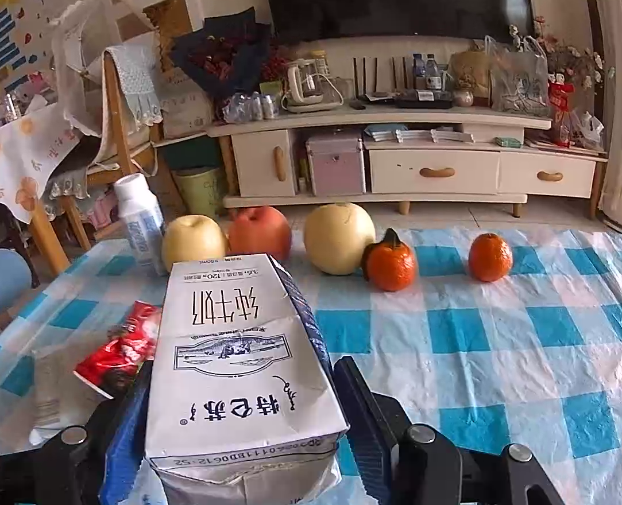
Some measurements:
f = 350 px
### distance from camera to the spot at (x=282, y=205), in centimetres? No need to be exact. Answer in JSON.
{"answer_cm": 160}

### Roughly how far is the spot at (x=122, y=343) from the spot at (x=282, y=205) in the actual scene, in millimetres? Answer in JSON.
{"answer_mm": 1387}

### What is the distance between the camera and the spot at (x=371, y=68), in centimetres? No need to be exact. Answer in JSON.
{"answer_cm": 143}

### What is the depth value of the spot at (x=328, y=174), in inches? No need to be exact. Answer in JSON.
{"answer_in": 53}

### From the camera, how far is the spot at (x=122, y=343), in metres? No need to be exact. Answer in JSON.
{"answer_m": 0.25}

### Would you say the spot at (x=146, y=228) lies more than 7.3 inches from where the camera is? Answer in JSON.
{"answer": true}

